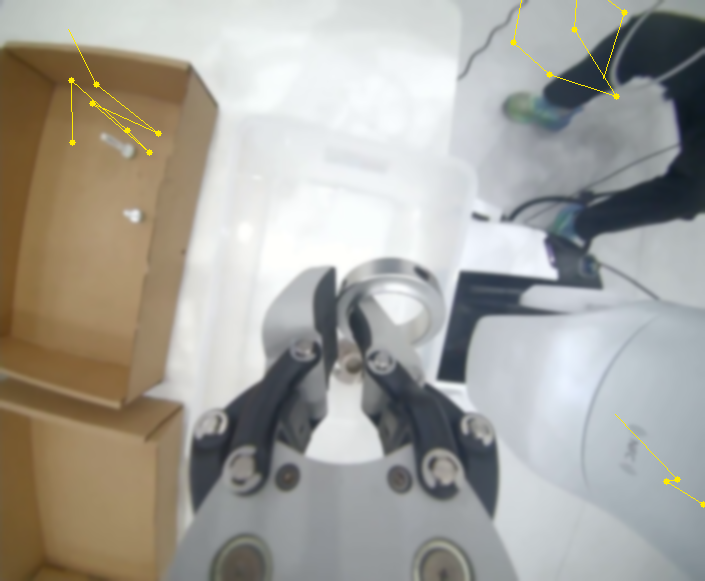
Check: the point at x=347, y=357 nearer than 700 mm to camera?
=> Yes
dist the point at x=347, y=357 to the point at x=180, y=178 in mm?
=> 247 mm
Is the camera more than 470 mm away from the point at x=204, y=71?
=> No
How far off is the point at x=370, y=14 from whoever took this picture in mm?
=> 283 mm
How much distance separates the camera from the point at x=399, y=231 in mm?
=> 307 mm
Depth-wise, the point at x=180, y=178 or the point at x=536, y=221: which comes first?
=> The point at x=180, y=178
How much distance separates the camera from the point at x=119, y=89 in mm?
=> 265 mm
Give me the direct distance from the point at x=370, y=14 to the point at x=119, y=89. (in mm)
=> 296 mm
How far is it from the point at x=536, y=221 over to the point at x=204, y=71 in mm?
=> 1236 mm
